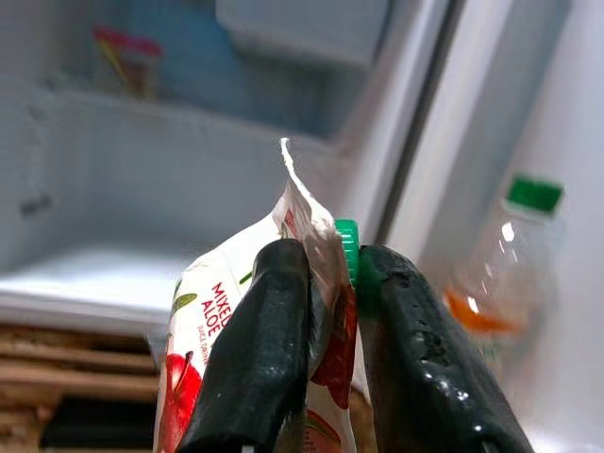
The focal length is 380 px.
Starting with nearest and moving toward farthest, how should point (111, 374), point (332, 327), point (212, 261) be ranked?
point (332, 327), point (212, 261), point (111, 374)

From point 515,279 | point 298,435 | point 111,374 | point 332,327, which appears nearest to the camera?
point 298,435

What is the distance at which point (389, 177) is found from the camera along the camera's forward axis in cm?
37.6

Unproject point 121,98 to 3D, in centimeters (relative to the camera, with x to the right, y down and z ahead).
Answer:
(-21.0, -14.1, 44.1)

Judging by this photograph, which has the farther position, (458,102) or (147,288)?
(147,288)

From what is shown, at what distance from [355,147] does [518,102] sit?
0.758 feet

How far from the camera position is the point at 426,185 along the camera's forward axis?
320 millimetres

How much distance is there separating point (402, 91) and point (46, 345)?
422 millimetres

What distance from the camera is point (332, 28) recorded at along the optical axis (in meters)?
0.404

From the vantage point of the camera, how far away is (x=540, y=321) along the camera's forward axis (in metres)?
0.227

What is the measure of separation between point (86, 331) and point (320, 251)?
1.287 feet

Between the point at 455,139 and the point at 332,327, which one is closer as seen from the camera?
the point at 332,327

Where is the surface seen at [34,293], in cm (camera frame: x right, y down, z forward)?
(-26.3, 7.1, 37.3)

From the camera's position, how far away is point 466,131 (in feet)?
0.862

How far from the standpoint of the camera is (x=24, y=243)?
0.399 meters

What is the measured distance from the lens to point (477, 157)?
26.3 centimetres

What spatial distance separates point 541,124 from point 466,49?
0.086 m

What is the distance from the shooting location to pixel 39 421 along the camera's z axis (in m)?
0.430

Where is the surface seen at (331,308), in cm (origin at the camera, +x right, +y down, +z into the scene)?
(0.6, 2.0, 8.7)

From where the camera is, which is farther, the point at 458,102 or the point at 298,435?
the point at 458,102

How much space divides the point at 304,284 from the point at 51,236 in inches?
18.68

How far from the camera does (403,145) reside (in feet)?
1.187

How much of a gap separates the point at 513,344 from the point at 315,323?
200 mm
